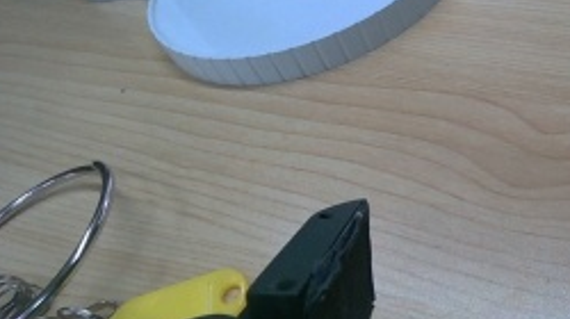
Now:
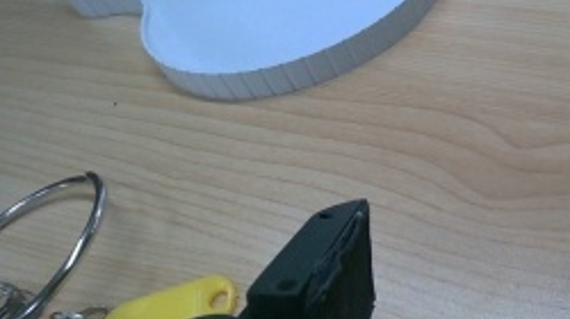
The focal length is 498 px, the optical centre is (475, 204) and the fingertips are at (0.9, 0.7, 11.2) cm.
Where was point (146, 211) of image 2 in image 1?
[155, 201]
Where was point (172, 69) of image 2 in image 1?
[179, 54]
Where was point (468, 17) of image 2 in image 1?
out of view
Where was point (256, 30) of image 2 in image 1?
[266, 13]
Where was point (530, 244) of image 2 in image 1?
[559, 236]
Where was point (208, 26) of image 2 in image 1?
[217, 8]
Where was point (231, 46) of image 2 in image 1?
[240, 30]
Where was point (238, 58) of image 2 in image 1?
[247, 41]
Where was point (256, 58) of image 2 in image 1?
[265, 41]
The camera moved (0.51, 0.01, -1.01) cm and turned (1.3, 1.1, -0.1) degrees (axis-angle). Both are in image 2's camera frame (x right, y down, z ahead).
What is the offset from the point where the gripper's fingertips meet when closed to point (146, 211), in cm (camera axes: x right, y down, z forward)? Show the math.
Same point in image 1: (155, 201)
Lens distortion: small
Corrected for the turn = (155, 201) rotated by (-1.3, -1.1, 0.1) degrees = (141, 212)
Disparity in x = 141 - 146 = -5 px, too small to triangulate
Depth by eye ≈ 20.2 cm
Right of the camera ≈ -13.5 cm
Down from the camera ≈ 0.3 cm
From the fingertips = (right, down, depth) - fingertips = (-13.5, 0.3, 20.2) - (0.9, 0.7, 11.2) = (-14.4, -0.4, 9.0) cm
Between the fingers? no
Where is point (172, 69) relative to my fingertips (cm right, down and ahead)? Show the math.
Same point in image 1: (179, 54)
Lens distortion: small
Corrected for the turn = (179, 54) rotated by (-1.3, -1.1, 0.1) degrees = (168, 64)
Disparity in y = 64 - 69 = -5 px, too small to triangulate
Depth by eye ≈ 23.9 cm
Right of the camera ≈ -14.7 cm
Down from the camera ≈ -6.6 cm
From the fingertips = (right, down, depth) - fingertips = (-14.7, -6.6, 23.9) - (0.9, 0.7, 11.2) = (-15.6, -7.3, 12.7) cm
Between the fingers? no
